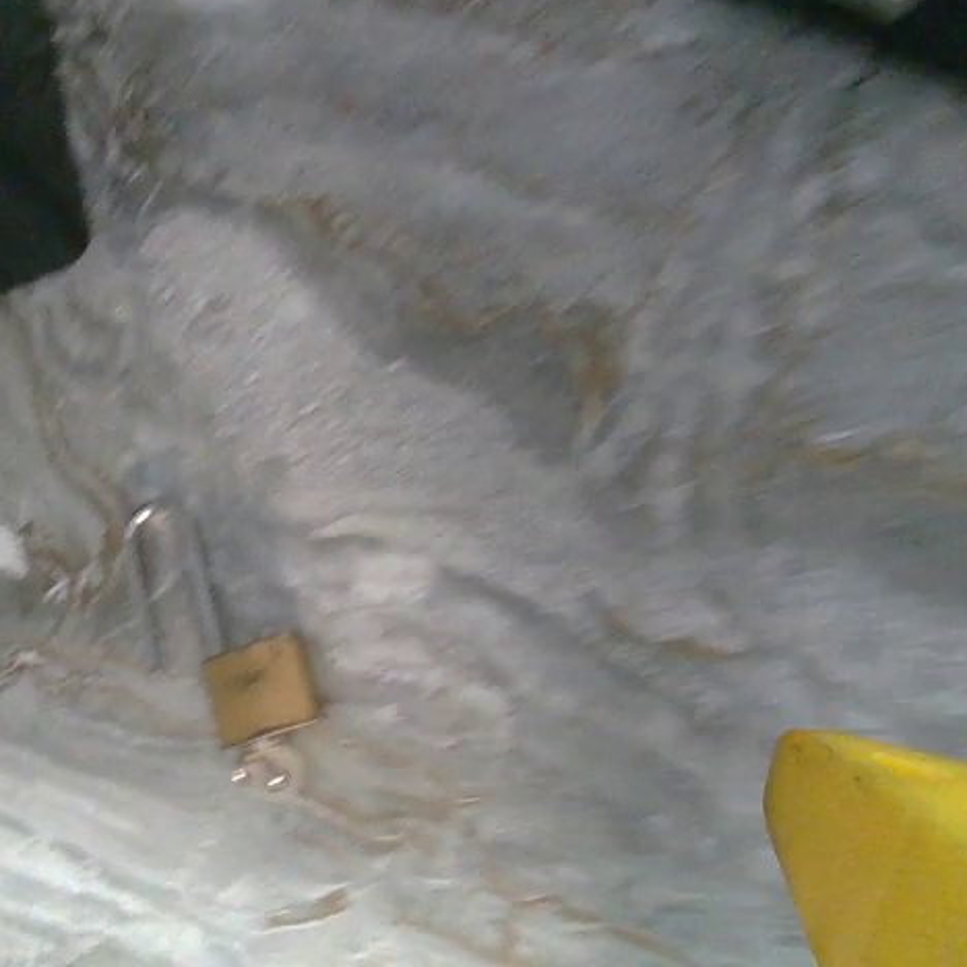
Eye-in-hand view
Depth-wise, along the approach, the padlock at x=261, y=682 lies in front of the fingers by eleven centimetres.
In the photo, the padlock at x=261, y=682 is found to the left of the gripper.
